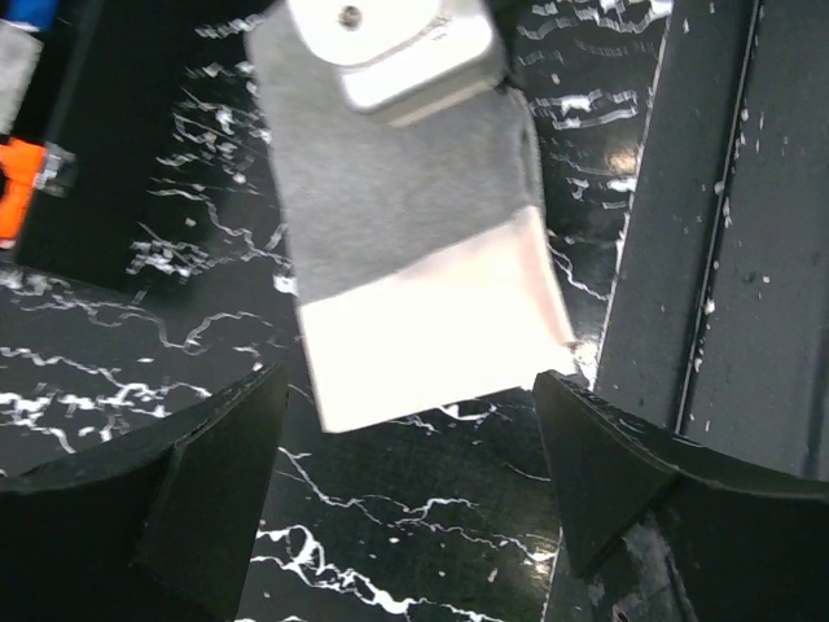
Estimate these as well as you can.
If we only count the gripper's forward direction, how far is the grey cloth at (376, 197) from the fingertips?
about 176 mm
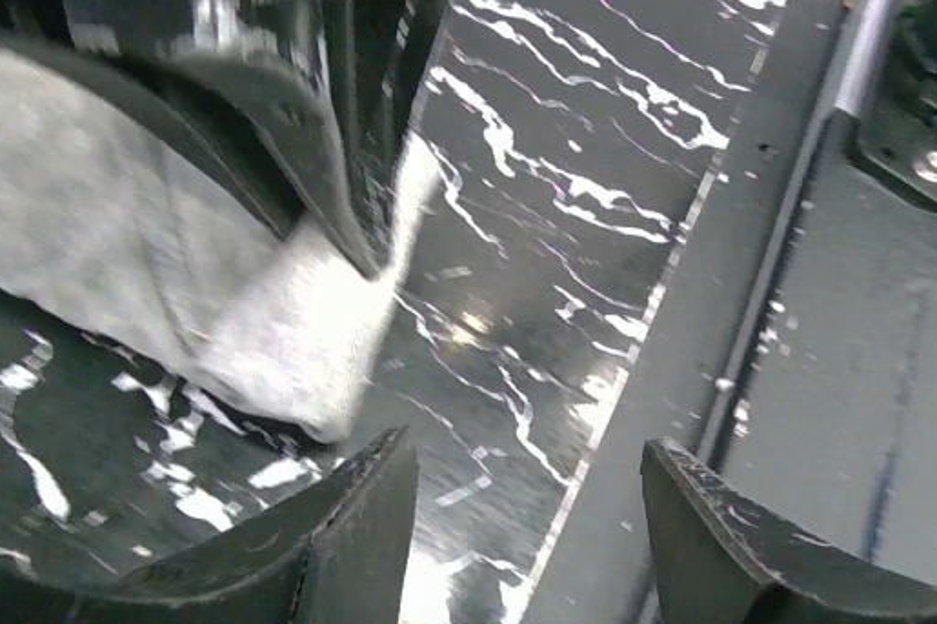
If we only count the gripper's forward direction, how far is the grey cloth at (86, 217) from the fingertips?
about 72 mm
